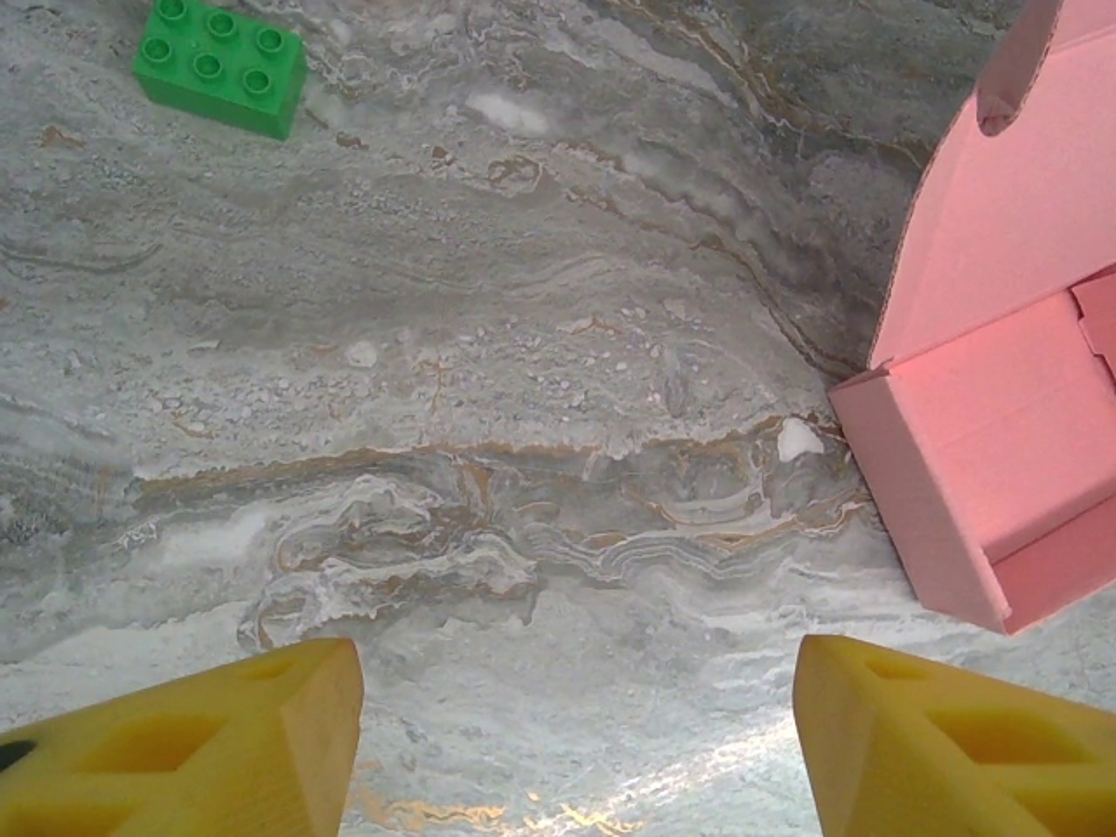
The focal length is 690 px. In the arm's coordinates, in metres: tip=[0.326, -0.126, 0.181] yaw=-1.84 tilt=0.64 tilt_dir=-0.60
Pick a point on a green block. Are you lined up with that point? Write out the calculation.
Green block: pixel (211, 61)
Going straight down, the gripper lands at: (474, 582)
Gap right in the picture ~ -0.095 m
Gap up in the picture ~ 0.178 m
Picture right, in the arm's axes = (cos(yaw), sin(yaw)) = (cos(-1.84), sin(-1.84)) = (-0.266, -0.964)
Picture up, in the arm's axes = (-sin(yaw), cos(yaw)) = (0.964, -0.266)
Move = gap right * picture right + gap up * picture up = -0.095 * (-0.266, -0.964) + 0.178 * (0.964, -0.266) = (0.197, 0.044) m
New position = tip + move = (0.326, -0.126) + (0.197, 0.044) = (0.523, -0.082) m
Length of the move = sqrt(0.197**2 + 0.044**2) = 0.202 m
Lined up (within 0.02 m)? 0.202 >= 0.02, so no
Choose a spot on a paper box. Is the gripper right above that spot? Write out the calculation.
Paper box: pixel (979, 417)
Going straight down, the gripper lands at: (474, 582)
Gap right in the picture ~ 0.227 m
Gap up in the picture ~ 0.068 m
Picture right, in the arm's axes = (cos(yaw), sin(yaw)) = (cos(-1.84), sin(-1.84)) = (-0.266, -0.964)
Picture up, in the arm's axes = (-sin(yaw), cos(yaw)) = (0.964, -0.266)
Move = gap right * picture right + gap up * picture up = 0.227 * (-0.266, -0.964) + 0.068 * (0.964, -0.266) = (0.005, -0.237) m
New position = tip + move = (0.326, -0.126) + (0.005, -0.237) = (0.331, -0.363) m
Length of the move = sqrt(0.005**2 + (-0.237)**2) = 0.237 m
Lined up (within 0.02 m)? 0.237 >= 0.02, so no
